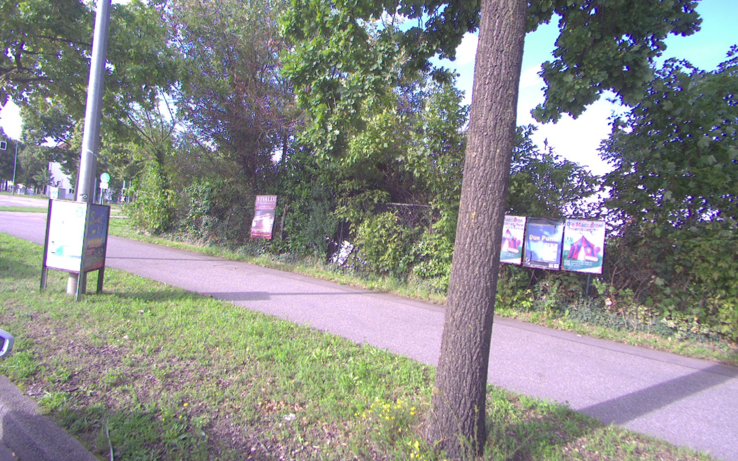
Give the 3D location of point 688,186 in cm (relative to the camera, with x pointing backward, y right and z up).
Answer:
(-632, 529, 87)

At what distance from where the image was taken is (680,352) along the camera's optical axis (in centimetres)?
539

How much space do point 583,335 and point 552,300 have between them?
2.69 feet

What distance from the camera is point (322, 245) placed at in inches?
372

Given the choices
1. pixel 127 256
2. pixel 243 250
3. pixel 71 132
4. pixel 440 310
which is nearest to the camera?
pixel 440 310

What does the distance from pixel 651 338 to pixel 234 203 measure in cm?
1053

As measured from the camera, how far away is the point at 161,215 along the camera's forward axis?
12744 mm

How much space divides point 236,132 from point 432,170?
6.70m

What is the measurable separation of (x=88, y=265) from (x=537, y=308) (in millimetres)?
7014

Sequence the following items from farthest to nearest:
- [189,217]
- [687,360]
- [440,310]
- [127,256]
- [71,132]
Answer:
[71,132]
[189,217]
[127,256]
[440,310]
[687,360]

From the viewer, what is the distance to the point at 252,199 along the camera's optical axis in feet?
37.3

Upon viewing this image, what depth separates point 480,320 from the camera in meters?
6.19

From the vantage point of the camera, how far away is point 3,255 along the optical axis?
24.6ft

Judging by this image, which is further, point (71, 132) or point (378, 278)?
point (71, 132)

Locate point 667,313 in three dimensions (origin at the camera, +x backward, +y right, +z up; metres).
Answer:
(-5.91, 4.62, -1.09)

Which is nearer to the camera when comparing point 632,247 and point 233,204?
point 632,247

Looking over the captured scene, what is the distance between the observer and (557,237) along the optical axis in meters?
6.69

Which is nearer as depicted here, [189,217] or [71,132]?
[189,217]

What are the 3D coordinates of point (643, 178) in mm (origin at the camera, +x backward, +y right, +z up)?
(-6371, 4587, 1017)

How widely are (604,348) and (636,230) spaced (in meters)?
3.46

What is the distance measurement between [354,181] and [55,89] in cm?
756

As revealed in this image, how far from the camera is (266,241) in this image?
10.5m

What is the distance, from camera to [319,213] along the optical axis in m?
9.47
